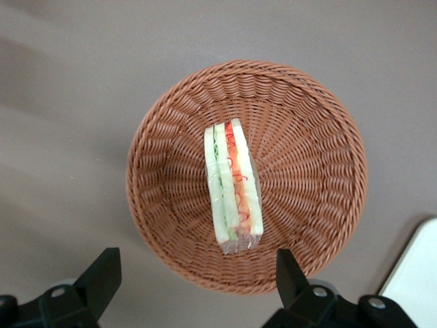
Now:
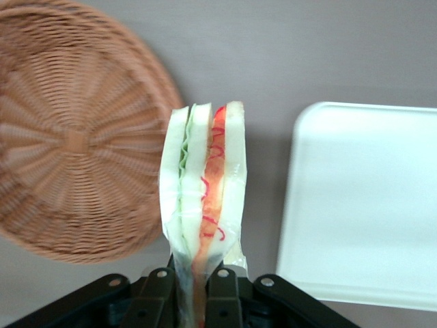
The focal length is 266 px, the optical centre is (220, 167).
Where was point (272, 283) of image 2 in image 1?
on the gripper
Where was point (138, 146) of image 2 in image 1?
[293, 201]
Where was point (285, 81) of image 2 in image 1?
[422, 191]
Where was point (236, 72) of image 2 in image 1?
[390, 172]
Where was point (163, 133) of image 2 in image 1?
[319, 199]
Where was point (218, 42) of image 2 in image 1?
[387, 145]
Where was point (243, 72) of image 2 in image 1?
[395, 173]
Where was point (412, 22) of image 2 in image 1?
out of view
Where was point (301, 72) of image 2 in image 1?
out of view
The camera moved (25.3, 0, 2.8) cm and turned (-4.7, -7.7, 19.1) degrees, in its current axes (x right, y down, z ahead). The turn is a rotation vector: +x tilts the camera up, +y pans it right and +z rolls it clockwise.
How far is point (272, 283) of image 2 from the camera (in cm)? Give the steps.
Match in image 1: it moves with the camera, so can't triangulate
Estimated depth ~ 10.6 cm
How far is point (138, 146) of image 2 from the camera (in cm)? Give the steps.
Match in image 1: (293, 201)
Lens distortion: small
With the camera's turn undone = (293, 201) rotated by (4.7, 7.7, -19.1) degrees = (336, 148)
Shift in x = 336 - 138 = 198 px
Pixels from centre = 336 - 220 = 116 px
Depth = (focal length * move right - pixels from centre * move ahead) / shift = (266 * 25.3 - 116 * 2.8) / 198 = (6729.8 - 324.8) / 198 = 6405 / 198 = 32.3 cm
